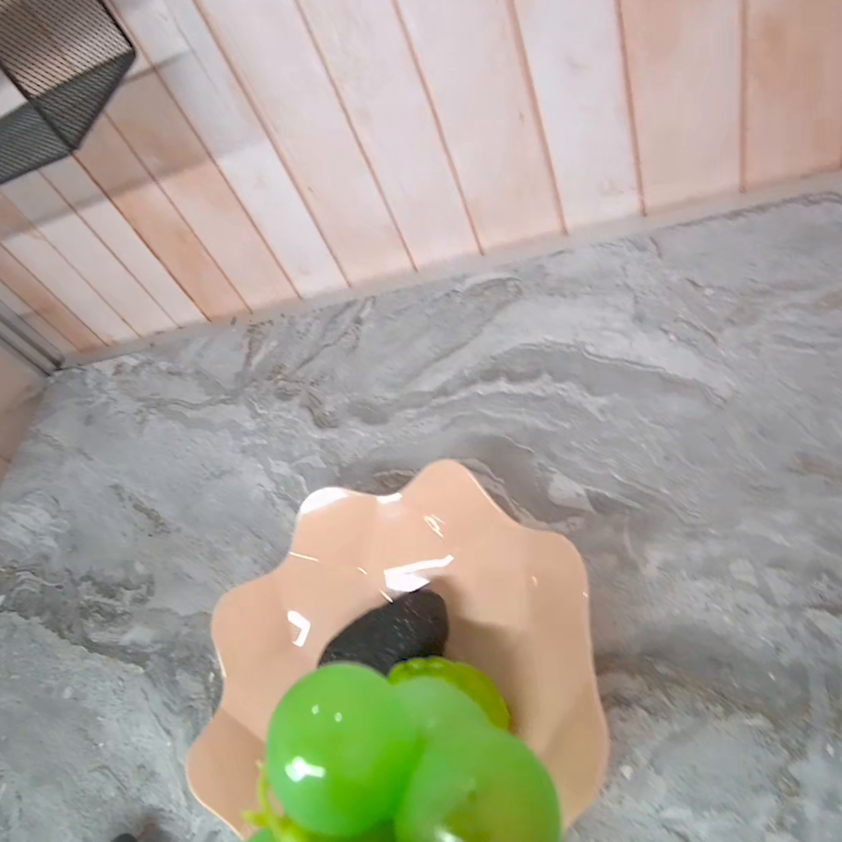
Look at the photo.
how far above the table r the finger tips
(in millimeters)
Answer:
278 millimetres
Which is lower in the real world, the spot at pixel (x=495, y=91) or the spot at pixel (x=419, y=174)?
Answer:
the spot at pixel (x=419, y=174)
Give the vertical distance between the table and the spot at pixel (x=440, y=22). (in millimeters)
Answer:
167 millimetres
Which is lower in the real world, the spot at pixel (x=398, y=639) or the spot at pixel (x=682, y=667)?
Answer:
the spot at pixel (x=682, y=667)
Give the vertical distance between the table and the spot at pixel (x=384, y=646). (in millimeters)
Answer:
57 millimetres
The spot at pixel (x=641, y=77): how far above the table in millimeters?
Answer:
87 millimetres
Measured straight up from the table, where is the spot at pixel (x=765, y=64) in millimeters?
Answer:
69 millimetres
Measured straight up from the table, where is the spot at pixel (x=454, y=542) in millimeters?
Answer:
34 millimetres
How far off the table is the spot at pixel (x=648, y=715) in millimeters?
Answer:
0 millimetres
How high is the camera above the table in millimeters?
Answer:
373 millimetres
